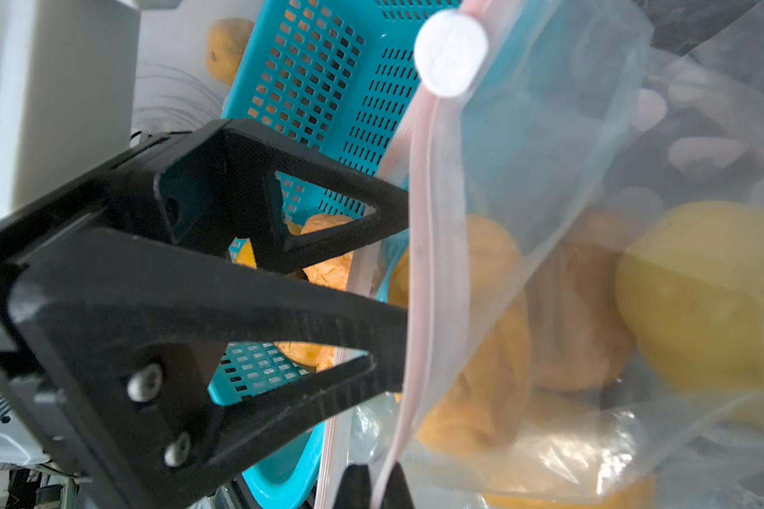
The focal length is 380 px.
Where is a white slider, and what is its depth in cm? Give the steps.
Pixel: (450, 55)
Edges: (414, 42), (482, 66)
Apparent size = sqrt((482 - 414)^2 + (66 - 42)^2) = 72 px
Physical size: about 1.6 cm
Depth = focal length * physical size / apparent size = 380 * 1.6 / 72 = 8.4 cm
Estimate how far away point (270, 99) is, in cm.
34.7
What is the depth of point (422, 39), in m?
0.081
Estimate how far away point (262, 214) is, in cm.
15.6
